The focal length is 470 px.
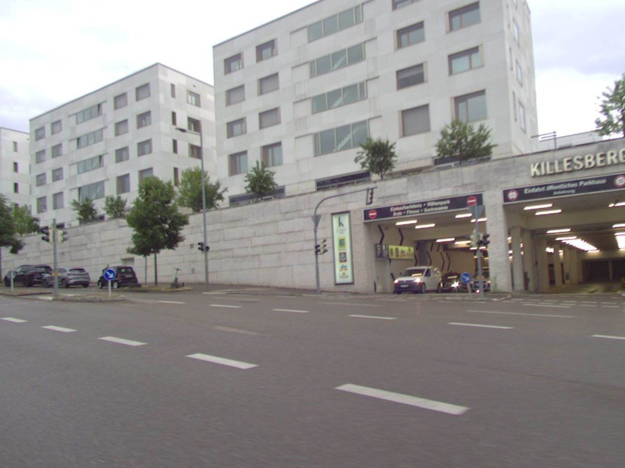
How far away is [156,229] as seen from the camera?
2958 cm

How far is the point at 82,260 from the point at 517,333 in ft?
153

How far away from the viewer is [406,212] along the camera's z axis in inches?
1095

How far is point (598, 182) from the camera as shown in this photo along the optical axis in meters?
22.2

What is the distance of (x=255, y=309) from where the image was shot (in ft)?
48.0

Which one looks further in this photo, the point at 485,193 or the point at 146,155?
the point at 146,155

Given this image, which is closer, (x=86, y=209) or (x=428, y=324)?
(x=428, y=324)

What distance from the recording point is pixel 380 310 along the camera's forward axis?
45.3 feet

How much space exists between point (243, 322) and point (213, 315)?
202cm

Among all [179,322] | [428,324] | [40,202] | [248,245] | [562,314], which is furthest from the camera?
[40,202]

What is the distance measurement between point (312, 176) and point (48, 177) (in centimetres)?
4023

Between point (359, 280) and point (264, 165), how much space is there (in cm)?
1617

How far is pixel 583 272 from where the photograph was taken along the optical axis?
6831 centimetres

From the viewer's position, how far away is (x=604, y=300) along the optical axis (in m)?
17.0

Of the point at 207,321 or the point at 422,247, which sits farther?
the point at 422,247

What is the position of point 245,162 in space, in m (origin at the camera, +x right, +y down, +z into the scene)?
(-5.97, -6.24, 42.87)

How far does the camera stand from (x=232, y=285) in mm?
35524

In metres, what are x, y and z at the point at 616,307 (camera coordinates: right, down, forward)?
(9.11, 2.15, 13.60)

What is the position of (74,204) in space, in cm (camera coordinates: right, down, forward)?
(-2382, -284, 4847)

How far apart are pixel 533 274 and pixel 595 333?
25895 mm

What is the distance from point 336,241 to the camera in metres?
30.6

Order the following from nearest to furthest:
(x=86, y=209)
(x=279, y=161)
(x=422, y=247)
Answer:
1. (x=422, y=247)
2. (x=279, y=161)
3. (x=86, y=209)

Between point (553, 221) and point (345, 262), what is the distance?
14325 mm
